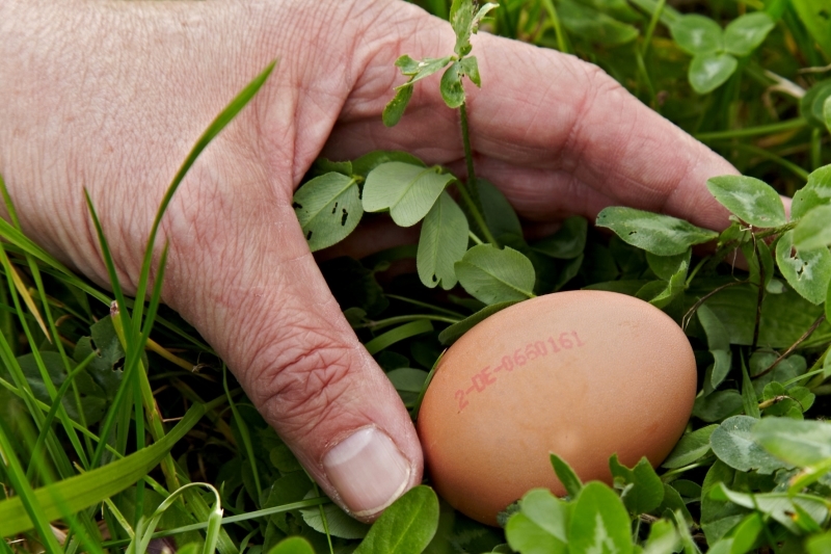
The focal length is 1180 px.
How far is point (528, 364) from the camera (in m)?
0.234
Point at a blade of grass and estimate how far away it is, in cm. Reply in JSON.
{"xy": [185, 168], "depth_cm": 20.6}
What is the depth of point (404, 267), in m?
0.304
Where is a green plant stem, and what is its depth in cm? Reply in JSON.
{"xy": [471, 183], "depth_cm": 27.8}
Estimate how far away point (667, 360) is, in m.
0.238
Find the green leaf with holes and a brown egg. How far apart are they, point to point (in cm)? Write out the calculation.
Green leaf with holes: pixel (653, 230), depth ≈ 26.6 cm
Brown egg: pixel (555, 396), depth ≈ 23.1 cm
Gap in the image plane ≈ 4.3 cm
Depth gap = 26.6 - 23.1 = 3.5 cm
Distance = √(gap in the image plane² + depth gap²) = √(4.3² + 3.5²) = 5.5 cm
